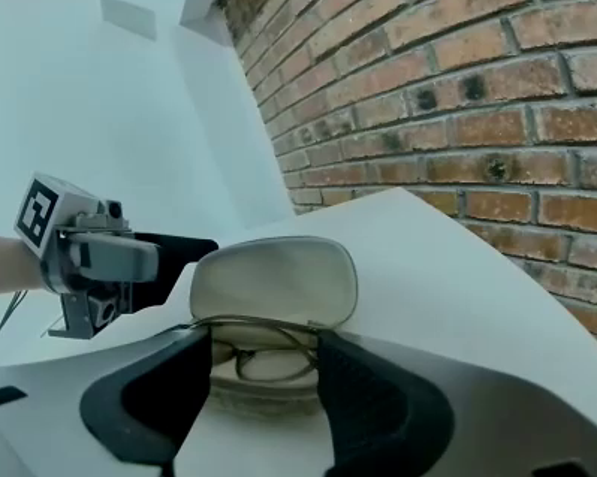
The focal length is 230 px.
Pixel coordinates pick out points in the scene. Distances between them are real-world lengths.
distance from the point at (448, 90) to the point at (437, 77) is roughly 2.6 cm
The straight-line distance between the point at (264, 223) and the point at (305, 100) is 41.9 cm.
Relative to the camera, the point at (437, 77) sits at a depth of 28.0 cm.
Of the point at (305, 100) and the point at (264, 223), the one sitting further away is the point at (264, 223).
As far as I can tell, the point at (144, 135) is 56.1 cm from the camera.
